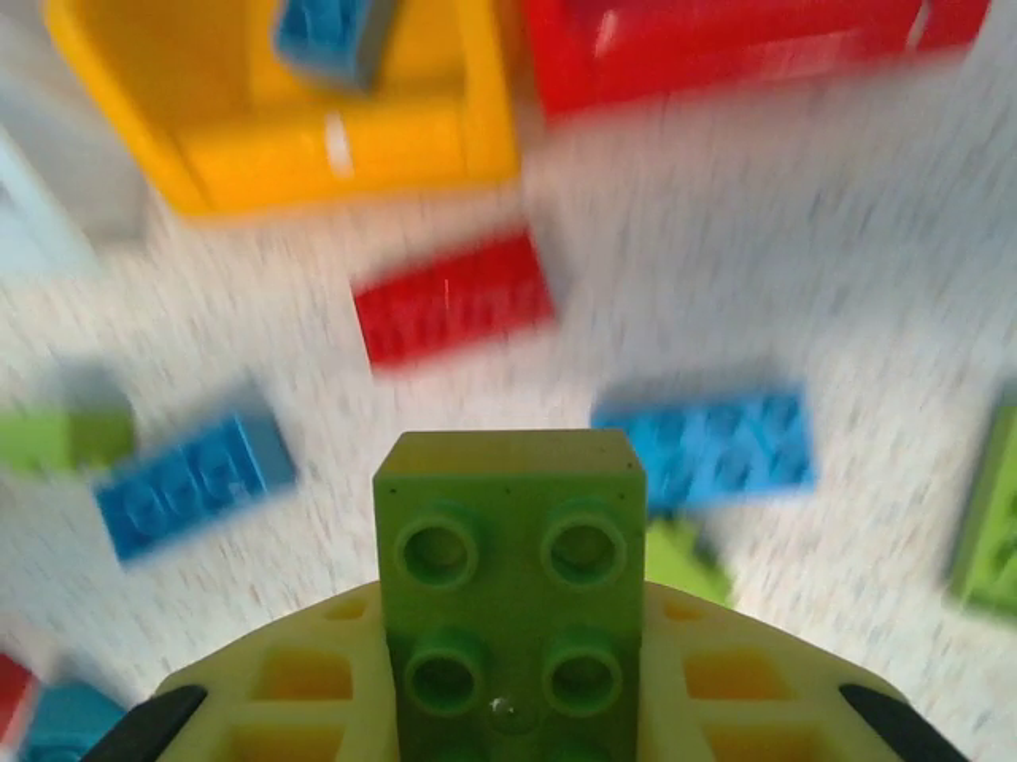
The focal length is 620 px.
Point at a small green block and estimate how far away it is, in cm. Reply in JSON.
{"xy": [40, 440], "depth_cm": 21.5}
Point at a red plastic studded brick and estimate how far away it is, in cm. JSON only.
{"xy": [485, 289], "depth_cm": 20.1}
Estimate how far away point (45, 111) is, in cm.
19.4
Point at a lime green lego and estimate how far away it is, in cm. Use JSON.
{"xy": [514, 531], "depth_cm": 7.0}
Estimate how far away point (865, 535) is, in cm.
19.4
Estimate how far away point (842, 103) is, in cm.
20.1
